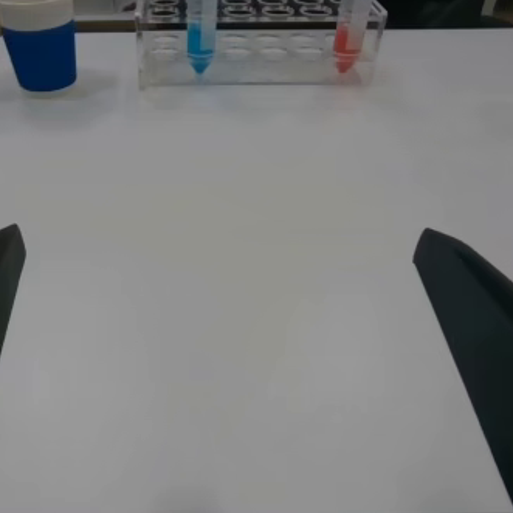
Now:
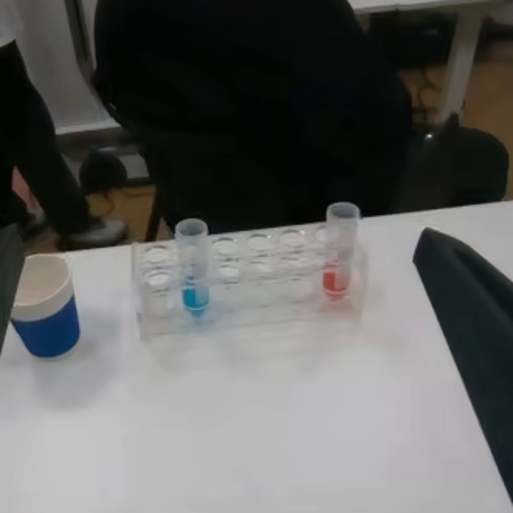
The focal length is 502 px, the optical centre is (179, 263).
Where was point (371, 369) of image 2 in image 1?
[375, 121]
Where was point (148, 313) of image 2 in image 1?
[148, 58]
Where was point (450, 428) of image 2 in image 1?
[452, 162]
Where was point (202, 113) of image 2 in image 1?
out of view
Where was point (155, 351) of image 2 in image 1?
[153, 97]
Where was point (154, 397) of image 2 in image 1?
[148, 127]
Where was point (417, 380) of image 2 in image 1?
[422, 131]
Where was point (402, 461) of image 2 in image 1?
[399, 180]
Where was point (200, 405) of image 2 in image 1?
[195, 133]
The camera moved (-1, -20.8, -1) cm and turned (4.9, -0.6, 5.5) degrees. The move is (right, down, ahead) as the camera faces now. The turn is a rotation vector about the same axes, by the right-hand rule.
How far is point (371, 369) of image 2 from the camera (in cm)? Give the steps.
In image 1: (375, 121)
Lens distortion: small
Without the rotation = (375, 121) rotated by (-4.9, 0.6, -5.5) degrees = (365, 148)
Disparity in y = 148 - 369 = -221 px
Pixels from centre = 148 - 263 = -115 px
Depth = (focal length * move down - pixels from centre * move ahead) / disparity = (502 * (-20.8) - (-115) * (-1)) / (-221) = (-10441.6 - 115) / (-221) = -10556.6 / (-221) = 47.8 cm
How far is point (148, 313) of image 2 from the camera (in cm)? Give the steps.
In image 1: (148, 58)
Lens distortion: small
Without the rotation = (148, 58) rotated by (-4.9, 0.6, -5.5) degrees = (137, 110)
Disparity in y = 110 - 313 = -203 px
Pixels from centre = 110 - 263 = -153 px
Depth = (focal length * move down - pixels from centre * move ahead) / disparity = (502 * (-20.8) - (-153) * (-1)) / (-203) = (-10441.6 - 153) / (-203) = -10594.6 / (-203) = 52.2 cm
